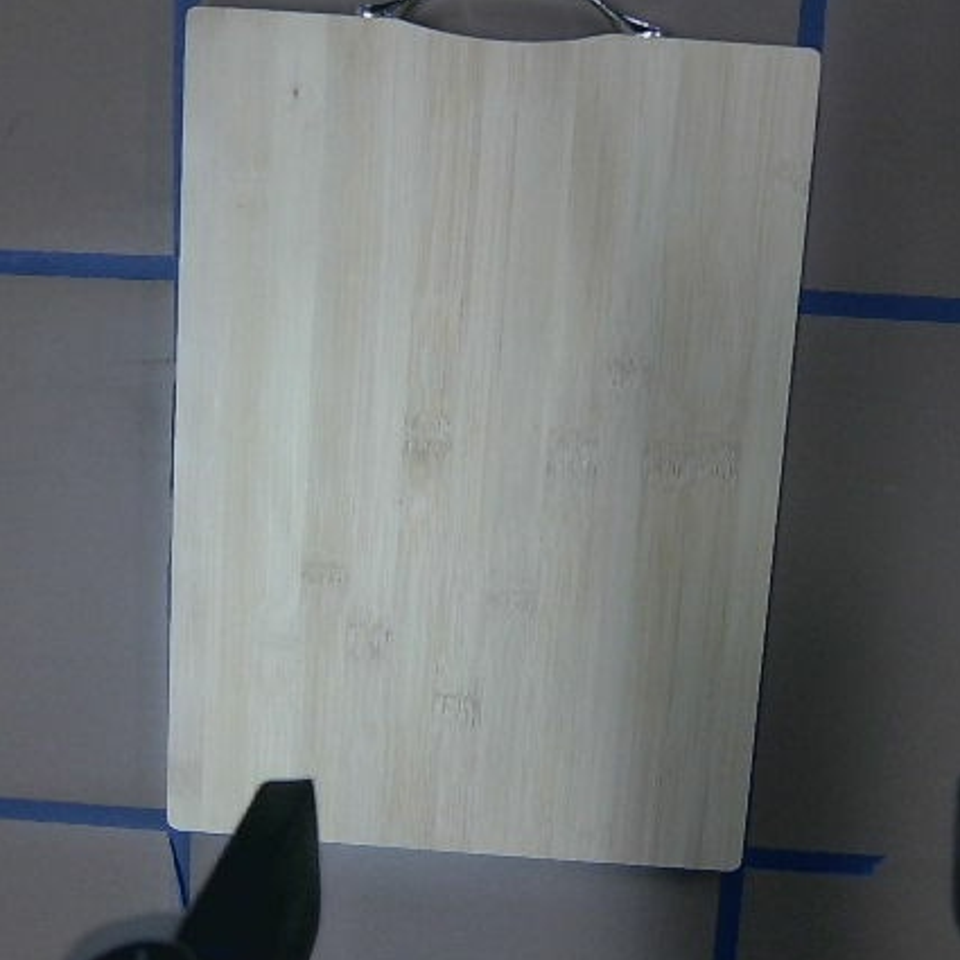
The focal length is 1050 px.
**Question:** Compute the lateral displacement of the wooden cutting board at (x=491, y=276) from the center of the fingertips.
**Answer:** 3.6 centimetres left

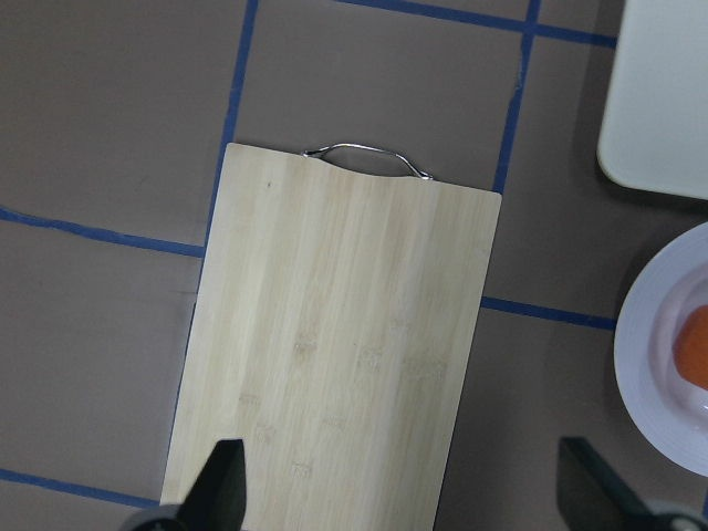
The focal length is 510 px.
**Question:** Compute the lateral displacement of the wooden cutting board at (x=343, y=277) from the center of the fingertips.
**Answer:** 2.6 centimetres left

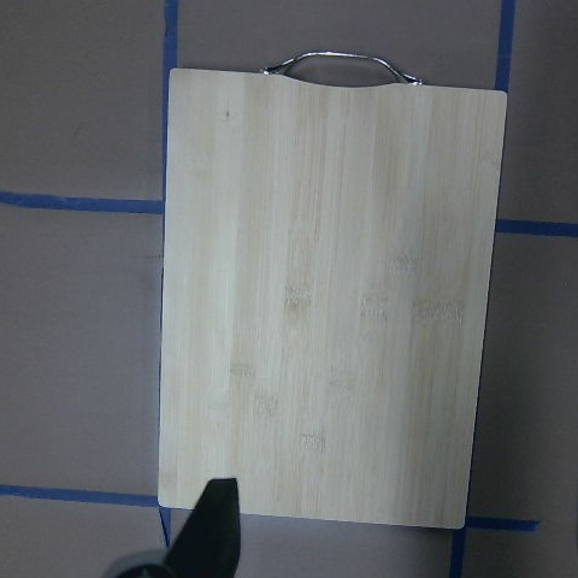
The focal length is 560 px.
**Question:** Compute the lateral displacement of the wooden cutting board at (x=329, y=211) from the center of the fingertips.
**Answer:** 3.8 centimetres left

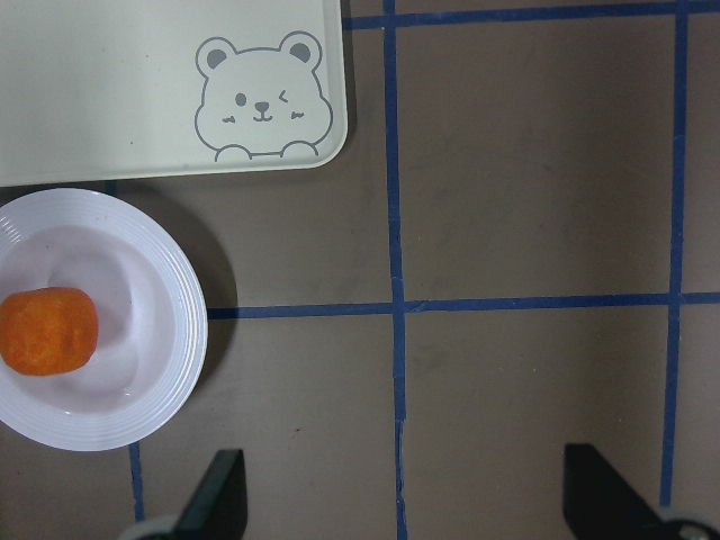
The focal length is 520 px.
**Question:** Compute the lateral displacement of the orange from the center of the fingertips.
**Answer:** 25.1 centimetres left

